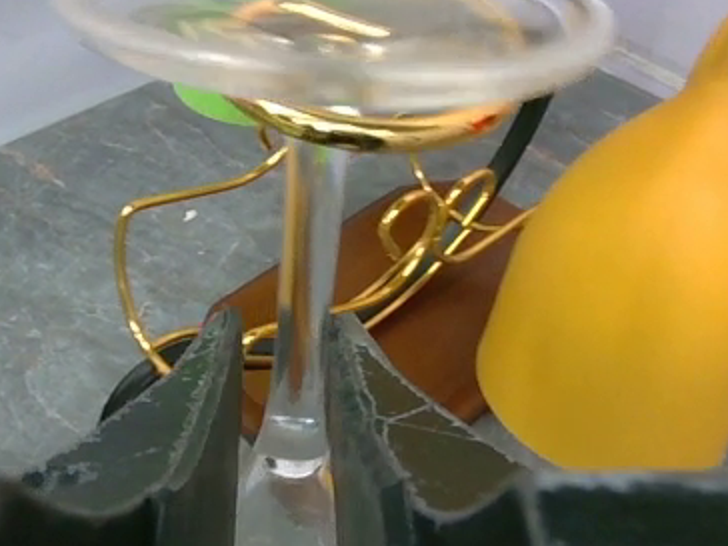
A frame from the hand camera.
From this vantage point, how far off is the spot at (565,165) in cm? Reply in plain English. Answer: Relative to the camera, the spot at (565,165) sits at a depth of 51.7 cm.
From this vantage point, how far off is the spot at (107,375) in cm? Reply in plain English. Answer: Relative to the camera, the spot at (107,375) sits at a depth of 39.1 cm.
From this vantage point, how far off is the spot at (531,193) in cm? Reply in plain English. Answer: Relative to the camera, the spot at (531,193) sits at a depth of 49.7 cm.
